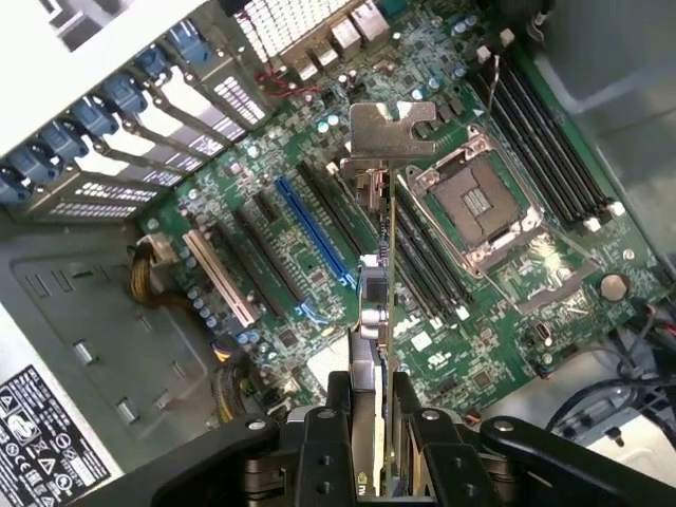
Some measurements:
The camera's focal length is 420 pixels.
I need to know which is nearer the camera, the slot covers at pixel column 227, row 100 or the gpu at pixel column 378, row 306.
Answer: gpu
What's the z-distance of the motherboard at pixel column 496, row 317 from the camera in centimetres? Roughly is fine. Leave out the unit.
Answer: 32
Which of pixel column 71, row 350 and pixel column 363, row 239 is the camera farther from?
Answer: pixel column 363, row 239
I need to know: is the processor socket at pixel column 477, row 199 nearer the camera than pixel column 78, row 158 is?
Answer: no
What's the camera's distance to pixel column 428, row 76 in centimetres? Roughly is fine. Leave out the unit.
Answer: 31
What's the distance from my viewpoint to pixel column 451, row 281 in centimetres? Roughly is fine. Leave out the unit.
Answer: 32
